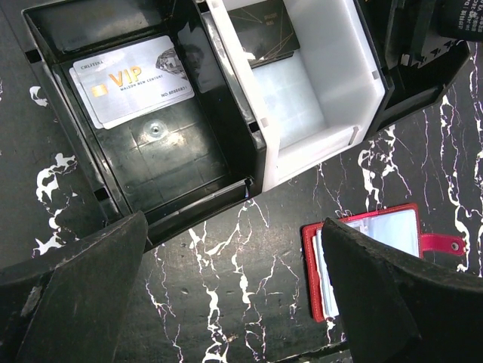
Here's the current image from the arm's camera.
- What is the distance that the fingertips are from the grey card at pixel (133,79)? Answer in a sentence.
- The separation between the fingertips and the grey card at pixel (133,79) measures 17.5 cm.
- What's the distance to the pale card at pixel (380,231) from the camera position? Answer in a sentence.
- In camera coordinates, the pale card at pixel (380,231) has a depth of 33.5 cm.
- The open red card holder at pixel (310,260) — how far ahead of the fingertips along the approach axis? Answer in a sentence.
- In the gripper's forward direction, the gap from the tips to the open red card holder at pixel (310,260) measures 5.8 cm.
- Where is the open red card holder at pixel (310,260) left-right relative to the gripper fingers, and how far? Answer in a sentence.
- The lateral offset of the open red card holder at pixel (310,260) from the gripper fingertips is 8.0 cm to the right.
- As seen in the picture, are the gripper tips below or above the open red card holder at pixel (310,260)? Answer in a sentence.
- In the picture, the gripper tips are above the open red card holder at pixel (310,260).
